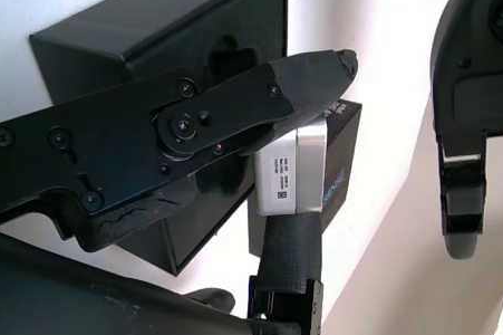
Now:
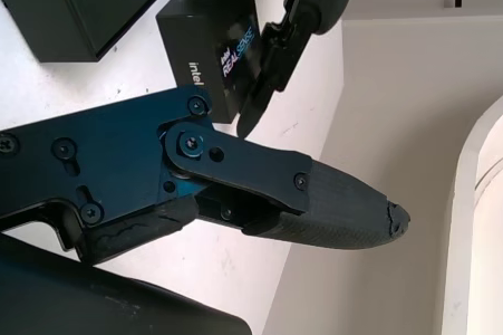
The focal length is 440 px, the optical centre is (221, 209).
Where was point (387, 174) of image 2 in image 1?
[437, 282]
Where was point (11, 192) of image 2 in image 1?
on the gripper
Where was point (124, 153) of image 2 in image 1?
moved
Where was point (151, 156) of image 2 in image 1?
moved
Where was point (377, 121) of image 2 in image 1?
[438, 219]
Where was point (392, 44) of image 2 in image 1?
hidden
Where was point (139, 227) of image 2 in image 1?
on the gripper
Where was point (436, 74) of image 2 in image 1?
out of view
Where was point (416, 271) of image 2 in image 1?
out of view
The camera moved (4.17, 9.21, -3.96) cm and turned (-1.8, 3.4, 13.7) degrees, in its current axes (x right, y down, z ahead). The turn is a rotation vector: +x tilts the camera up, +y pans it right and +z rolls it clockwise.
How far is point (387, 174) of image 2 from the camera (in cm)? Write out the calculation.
Same point in image 1: (437, 282)
Lens distortion: small
With the camera's turn undone = (437, 282) rotated by (1.8, -3.4, -13.7) degrees = (414, 218)
Disparity in y = 218 − 174 = 44 px
Pixels from centre = 218 − 209 = 9 px
Depth = (focal length × move down − pixels from centre × move ahead) ÷ disparity = (440 × 9.21 − 9 × (-3.96)) ÷ 44 = (4052.4 − (-35.64)) ÷ 44 = 4088.04 ÷ 44 = 92.9 cm
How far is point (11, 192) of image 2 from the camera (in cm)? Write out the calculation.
Same point in image 1: it moves with the camera, so can't triangulate
Depth by eye ≈ 7.2 cm
